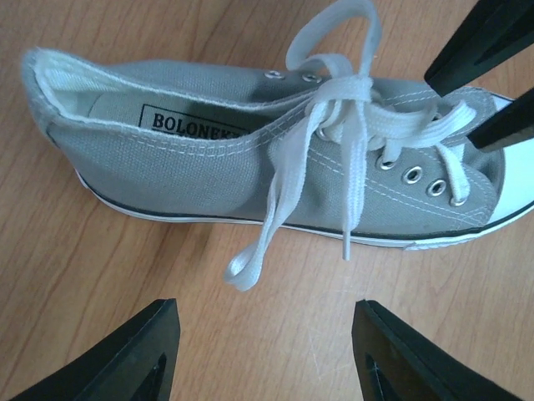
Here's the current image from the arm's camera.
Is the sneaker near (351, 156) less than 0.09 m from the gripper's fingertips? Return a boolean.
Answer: true
